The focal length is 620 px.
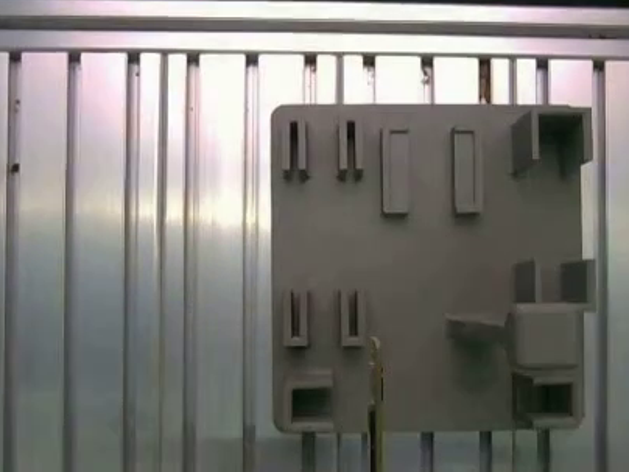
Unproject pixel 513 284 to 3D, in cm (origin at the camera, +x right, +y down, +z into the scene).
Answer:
(13.2, 3.2, 40.4)

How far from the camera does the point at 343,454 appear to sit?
1.315 ft

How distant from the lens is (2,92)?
431mm

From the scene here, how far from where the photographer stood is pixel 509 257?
40.6 cm

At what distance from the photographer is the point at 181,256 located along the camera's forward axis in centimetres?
41.7

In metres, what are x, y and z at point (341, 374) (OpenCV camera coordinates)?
(0.018, 0.091, 0.400)

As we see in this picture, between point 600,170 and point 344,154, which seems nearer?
point 344,154

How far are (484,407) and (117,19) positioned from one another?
14.14 inches

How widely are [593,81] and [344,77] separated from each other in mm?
175

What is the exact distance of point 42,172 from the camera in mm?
425

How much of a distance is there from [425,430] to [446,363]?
46 mm

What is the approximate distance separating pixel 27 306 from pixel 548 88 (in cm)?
38.3

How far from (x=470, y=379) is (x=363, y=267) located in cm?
10.3

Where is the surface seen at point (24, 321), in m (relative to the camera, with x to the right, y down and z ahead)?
(-0.193, 0.057, 0.414)

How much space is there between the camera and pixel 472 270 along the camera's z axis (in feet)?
1.331

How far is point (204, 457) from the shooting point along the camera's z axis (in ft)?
1.318

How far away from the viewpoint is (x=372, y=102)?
43.3cm

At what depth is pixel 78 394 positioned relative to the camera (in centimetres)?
40.8

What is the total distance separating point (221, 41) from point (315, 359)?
0.734 feet

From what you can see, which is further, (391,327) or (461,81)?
(461,81)

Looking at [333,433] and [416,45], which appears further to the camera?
[416,45]
